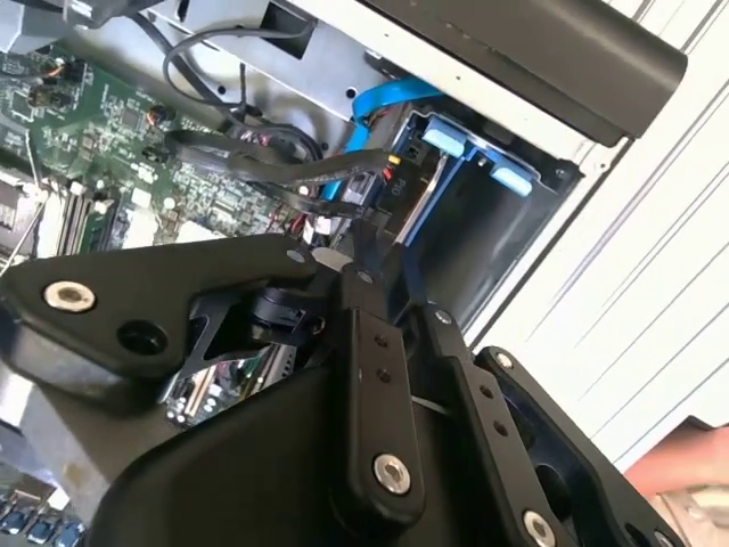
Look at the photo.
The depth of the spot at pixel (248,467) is 6.4 cm.
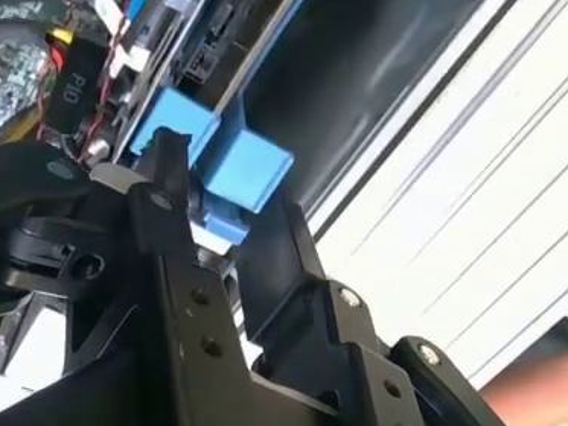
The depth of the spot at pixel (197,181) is 22.2 cm.
